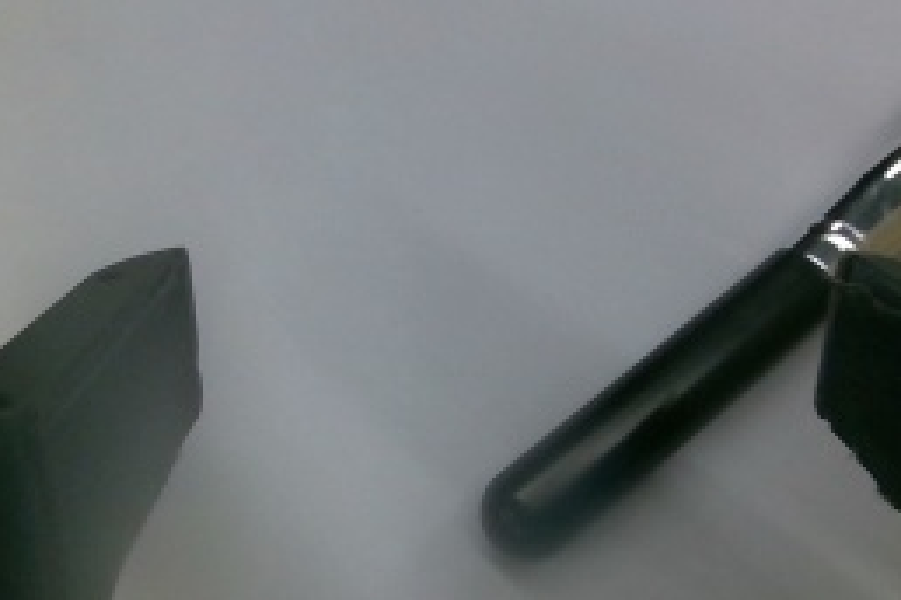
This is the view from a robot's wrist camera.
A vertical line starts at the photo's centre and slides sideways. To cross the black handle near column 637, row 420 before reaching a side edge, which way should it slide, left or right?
right
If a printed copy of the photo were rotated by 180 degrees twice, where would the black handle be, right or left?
right
